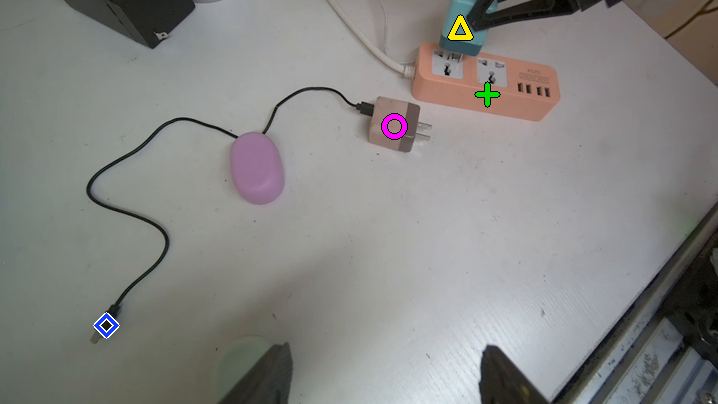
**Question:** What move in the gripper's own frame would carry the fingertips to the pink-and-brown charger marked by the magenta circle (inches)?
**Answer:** About 0.3 inches right, 1.3 inches up and 8.0 inches forward.

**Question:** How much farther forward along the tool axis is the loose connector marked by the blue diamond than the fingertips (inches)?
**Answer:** Roughly 3.0 inches ahead of the tips.

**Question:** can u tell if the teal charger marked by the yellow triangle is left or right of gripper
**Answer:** Confirmed: right.

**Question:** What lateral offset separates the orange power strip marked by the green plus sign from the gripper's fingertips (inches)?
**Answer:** It comes to 4.2 inches right.

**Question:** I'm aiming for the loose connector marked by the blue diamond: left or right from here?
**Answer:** Left, no doubt.

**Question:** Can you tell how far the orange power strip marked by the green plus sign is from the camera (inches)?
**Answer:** I'd estimate 11.2 inches.

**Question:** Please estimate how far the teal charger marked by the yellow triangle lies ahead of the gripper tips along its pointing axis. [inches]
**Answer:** About 9.5 inches, forward only.

